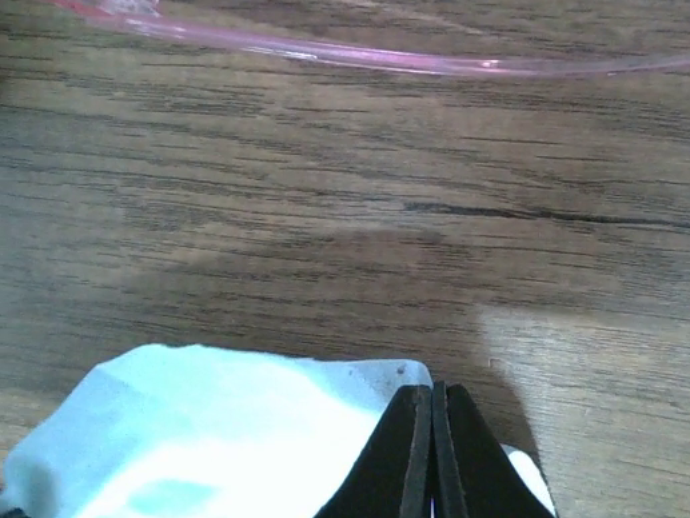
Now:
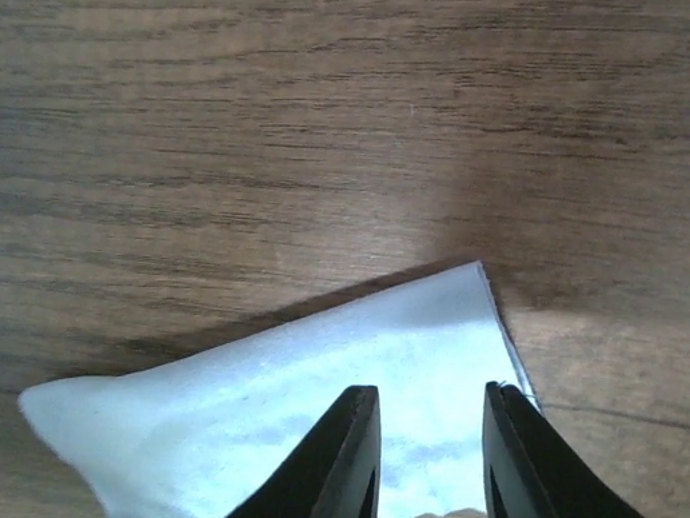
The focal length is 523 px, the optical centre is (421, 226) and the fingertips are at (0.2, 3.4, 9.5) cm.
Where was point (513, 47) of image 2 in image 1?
[583, 322]
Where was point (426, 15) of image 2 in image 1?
[507, 289]
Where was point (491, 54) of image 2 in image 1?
[563, 326]
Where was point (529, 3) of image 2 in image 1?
[599, 290]
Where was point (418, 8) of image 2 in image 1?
[501, 283]
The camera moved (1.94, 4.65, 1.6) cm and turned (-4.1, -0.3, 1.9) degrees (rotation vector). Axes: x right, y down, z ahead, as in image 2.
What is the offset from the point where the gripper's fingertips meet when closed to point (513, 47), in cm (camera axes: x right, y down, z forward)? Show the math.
Same point in image 1: (583, 322)
Lens distortion: small
Without the rotation = (583, 322) rotated by (4.1, 0.3, -1.9) degrees = (587, 278)
Shift in y = 278 - 47 = 231 px
Pixels from centre = 278 - 226 = 52 px
Depth = (focal length · move down - pixels from centre · move ahead) / shift = (523 · 4.65 - 52 · 1.6) / 231 = (2431.95 - 83.2) / 231 = 2348.75 / 231 = 10.2 cm
Right of the camera = (x - centre x) · depth / focal length = (513 - 421) · 10.2 / 523 = 1.8 cm
Down from the camera = (y - centre y) · depth / focal length = (47 - 226) · 10.2 / 523 = -3.5 cm
Offset = (right, down, depth) - fingertips = (1.8, -3.5, 10.2) - (0.2, 3.4, 9.5) = (1.6, -6.9, 0.7) cm
Is that point where the fingertips would close? no
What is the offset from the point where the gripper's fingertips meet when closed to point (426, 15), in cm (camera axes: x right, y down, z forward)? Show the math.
Same point in image 1: (507, 289)
Lens distortion: small
Without the rotation = (507, 289) rotated by (4.1, 0.3, -1.9) degrees = (511, 248)
Shift in y = 248 - 15 = 233 px
Pixels from centre = 248 - 226 = 22 px
Depth = (focal length · move down - pixels from centre · move ahead) / shift = (523 · 4.65 - 22 · 1.6) / 233 = (2431.95 - 35.2) / 233 = 2396.75 / 233 = 10.3 cm
Right of the camera = (x - centre x) · depth / focal length = (426 - 421) · 10.3 / 523 = 0.1 cm
Down from the camera = (y - centre y) · depth / focal length = (15 - 226) · 10.3 / 523 = -4.2 cm
Offset = (right, down, depth) - fingertips = (0.1, -4.2, 10.3) - (0.2, 3.4, 9.5) = (-0.1, -7.6, 0.8) cm
Is that point where the fingertips would close? no
